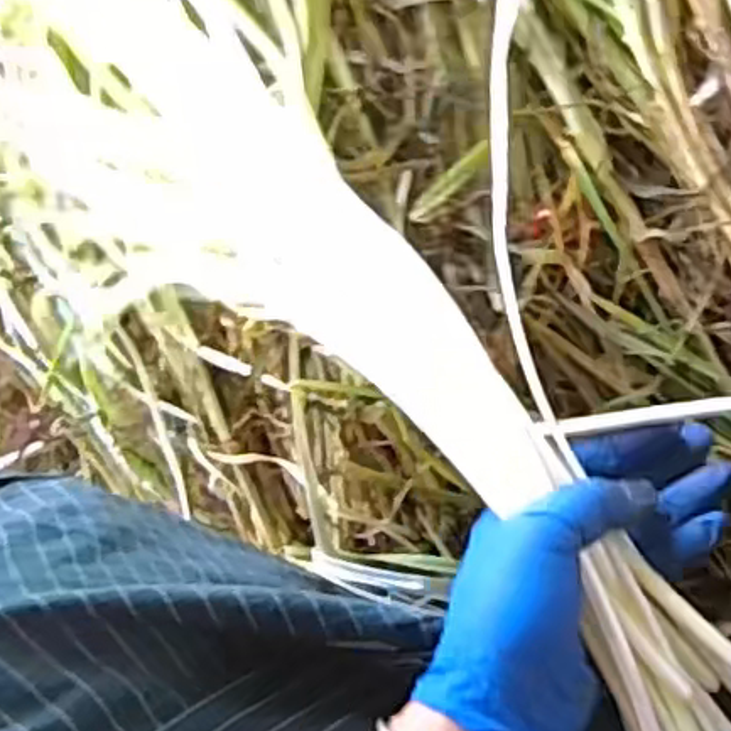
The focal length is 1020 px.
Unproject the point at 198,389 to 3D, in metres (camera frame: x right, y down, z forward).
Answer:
(-0.099, 0.017, 0.644)

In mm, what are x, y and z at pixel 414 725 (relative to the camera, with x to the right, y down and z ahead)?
(16, 119, 329)

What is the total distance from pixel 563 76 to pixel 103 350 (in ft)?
1.31

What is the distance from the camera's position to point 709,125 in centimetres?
44.8

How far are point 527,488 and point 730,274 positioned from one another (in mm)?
150

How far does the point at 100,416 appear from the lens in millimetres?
752

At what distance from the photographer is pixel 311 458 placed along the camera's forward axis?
0.55 meters

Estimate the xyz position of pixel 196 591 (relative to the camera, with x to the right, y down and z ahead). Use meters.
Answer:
(-0.061, 0.084, 0.379)

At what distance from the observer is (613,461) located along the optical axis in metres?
0.38

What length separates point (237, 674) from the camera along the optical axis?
386mm

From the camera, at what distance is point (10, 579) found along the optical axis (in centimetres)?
37.3

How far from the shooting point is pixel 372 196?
515 mm

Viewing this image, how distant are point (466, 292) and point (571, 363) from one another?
60 mm

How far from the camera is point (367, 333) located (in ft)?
1.37

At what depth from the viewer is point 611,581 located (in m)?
0.35
